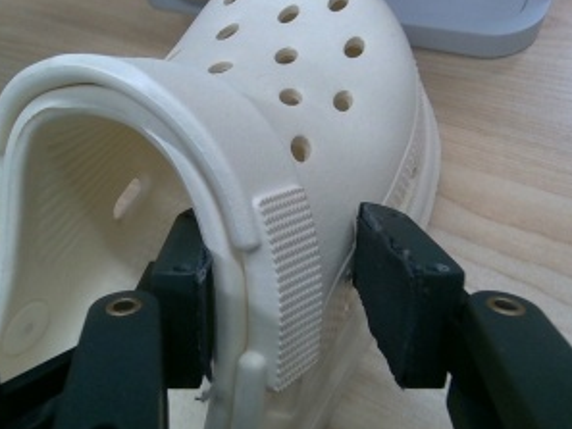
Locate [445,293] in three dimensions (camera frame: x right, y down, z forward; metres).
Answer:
(0.026, 0.013, 0.071)

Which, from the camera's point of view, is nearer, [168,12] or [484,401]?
[484,401]

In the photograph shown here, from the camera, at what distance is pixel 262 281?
0.073 meters

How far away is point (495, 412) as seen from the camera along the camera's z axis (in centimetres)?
6.3

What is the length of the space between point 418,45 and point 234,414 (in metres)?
0.195

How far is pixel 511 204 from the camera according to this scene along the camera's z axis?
16.3cm

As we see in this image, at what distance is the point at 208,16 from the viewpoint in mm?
147

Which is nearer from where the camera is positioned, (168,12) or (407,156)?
(407,156)

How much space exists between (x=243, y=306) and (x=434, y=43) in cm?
18.3

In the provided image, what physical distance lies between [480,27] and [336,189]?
0.490 feet

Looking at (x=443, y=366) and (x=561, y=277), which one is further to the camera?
(x=561, y=277)

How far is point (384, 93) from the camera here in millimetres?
112

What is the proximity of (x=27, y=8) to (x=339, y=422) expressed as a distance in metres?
0.360

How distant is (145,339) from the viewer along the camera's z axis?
0.194 ft

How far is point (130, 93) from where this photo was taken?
7.3cm

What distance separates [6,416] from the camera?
0.056 meters

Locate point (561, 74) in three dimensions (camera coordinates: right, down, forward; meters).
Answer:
(0.119, -0.061, 0.190)

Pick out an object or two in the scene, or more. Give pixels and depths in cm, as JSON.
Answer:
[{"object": "ribbed strap hinge", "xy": [291, 274], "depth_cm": 7.4}]
